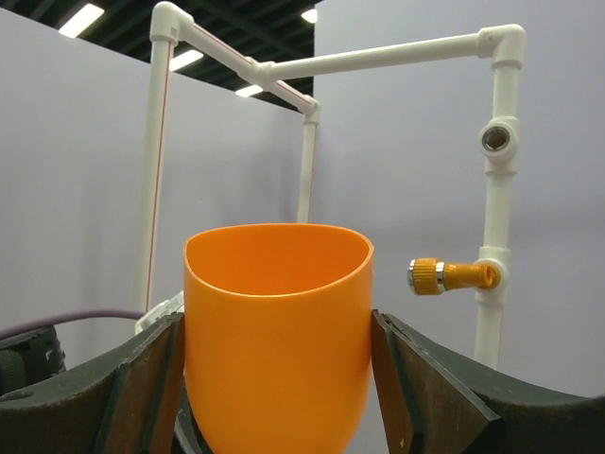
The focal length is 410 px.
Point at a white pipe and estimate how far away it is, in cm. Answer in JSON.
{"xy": [162, 46], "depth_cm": 50.4}
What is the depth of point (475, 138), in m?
0.69
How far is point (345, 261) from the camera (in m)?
0.16
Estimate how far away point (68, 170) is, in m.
0.62
